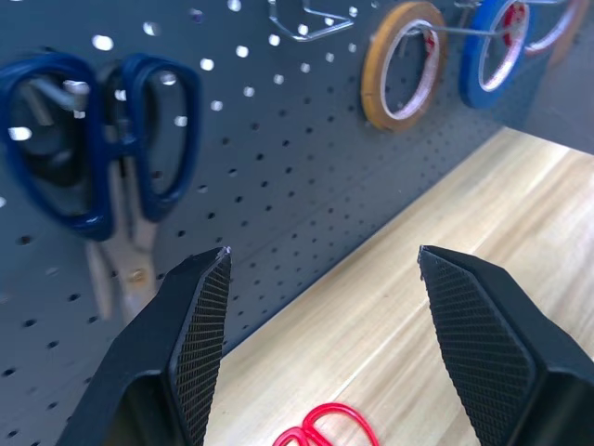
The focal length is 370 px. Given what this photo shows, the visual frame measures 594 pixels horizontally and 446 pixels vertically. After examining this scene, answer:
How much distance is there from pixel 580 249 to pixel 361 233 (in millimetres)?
241

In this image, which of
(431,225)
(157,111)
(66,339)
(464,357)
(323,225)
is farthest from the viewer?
(431,225)

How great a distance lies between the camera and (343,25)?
244 mm

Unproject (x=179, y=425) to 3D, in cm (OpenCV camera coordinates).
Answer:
(-2.1, 3.5, 6.4)

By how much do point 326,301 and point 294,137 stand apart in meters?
0.18

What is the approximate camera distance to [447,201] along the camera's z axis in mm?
470

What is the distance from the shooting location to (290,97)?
0.792ft

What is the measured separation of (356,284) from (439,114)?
8.27 inches

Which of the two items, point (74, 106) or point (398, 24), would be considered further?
point (398, 24)

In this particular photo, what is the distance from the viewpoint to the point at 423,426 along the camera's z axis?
28.4 centimetres

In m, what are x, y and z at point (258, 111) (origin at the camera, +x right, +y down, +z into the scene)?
(-0.024, -0.071, 0.229)

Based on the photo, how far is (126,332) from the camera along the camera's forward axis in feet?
0.22

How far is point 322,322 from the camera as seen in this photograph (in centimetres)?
35.5

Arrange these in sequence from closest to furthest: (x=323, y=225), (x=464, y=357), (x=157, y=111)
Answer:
(x=464, y=357) < (x=157, y=111) < (x=323, y=225)

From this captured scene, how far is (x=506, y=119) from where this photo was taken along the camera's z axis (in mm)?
569

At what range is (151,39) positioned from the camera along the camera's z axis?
16.5 cm

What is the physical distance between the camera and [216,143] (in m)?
0.22

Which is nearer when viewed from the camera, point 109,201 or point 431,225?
point 109,201

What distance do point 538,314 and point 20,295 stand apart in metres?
0.22

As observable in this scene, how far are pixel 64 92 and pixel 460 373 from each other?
15.7 centimetres

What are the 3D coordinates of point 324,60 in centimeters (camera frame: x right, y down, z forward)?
(1.9, -11.1, 24.7)

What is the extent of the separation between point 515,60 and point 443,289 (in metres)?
0.40

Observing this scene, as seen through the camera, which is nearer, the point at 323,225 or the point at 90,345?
the point at 90,345
